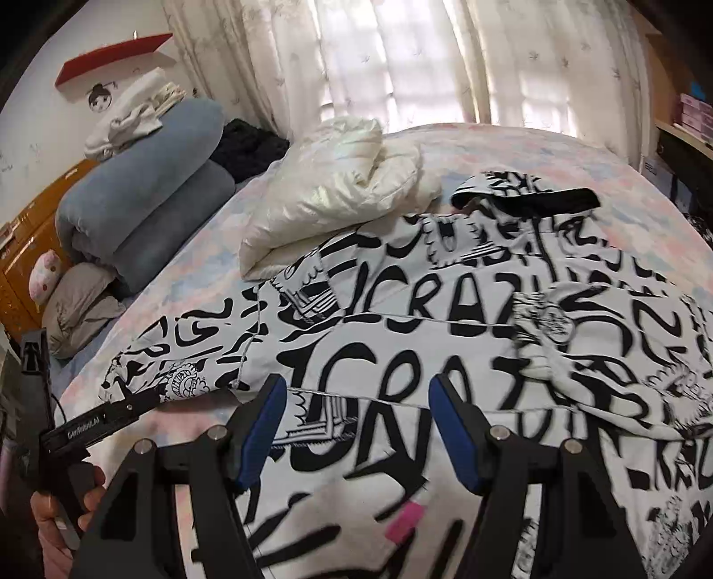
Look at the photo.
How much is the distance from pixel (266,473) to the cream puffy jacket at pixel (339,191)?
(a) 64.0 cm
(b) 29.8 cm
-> b
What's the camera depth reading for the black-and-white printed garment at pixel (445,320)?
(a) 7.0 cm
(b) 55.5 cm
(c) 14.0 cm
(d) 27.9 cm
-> d
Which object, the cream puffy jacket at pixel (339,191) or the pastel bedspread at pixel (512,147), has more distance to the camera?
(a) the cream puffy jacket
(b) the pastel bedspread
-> b
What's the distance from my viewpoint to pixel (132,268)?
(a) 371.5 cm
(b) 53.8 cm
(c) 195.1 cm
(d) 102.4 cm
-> b
